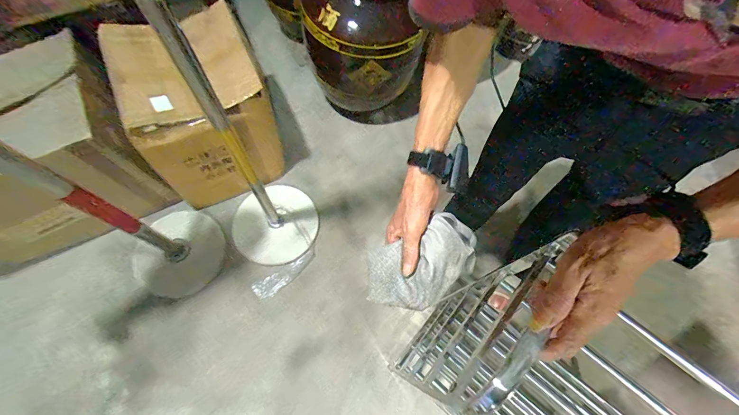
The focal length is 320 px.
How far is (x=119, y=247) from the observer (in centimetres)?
110.9

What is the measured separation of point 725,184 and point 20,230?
142.8 centimetres

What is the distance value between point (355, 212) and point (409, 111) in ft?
1.66

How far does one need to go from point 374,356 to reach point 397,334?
0.10 meters

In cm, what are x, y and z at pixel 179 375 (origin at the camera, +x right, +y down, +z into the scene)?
(-58.0, 51.5, 99.0)

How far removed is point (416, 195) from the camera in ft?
1.50

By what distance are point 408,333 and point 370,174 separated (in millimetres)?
565

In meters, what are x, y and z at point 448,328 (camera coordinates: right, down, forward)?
(0.171, 0.261, 0.702)

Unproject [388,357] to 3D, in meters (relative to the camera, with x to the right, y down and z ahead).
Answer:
(0.060, 0.471, 1.016)

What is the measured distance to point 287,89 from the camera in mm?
1461

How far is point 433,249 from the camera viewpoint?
1.429 feet

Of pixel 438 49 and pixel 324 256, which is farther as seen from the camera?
pixel 324 256

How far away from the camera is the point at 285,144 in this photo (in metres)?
1.27

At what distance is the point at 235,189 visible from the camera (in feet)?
3.84

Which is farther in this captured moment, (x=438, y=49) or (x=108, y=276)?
(x=108, y=276)

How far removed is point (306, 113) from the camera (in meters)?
1.41

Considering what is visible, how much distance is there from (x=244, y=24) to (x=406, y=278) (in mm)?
1232

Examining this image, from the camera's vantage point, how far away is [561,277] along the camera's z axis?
315 mm

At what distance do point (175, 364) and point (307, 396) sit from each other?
42.5 cm

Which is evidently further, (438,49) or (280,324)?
(280,324)

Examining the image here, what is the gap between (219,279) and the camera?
1080 millimetres
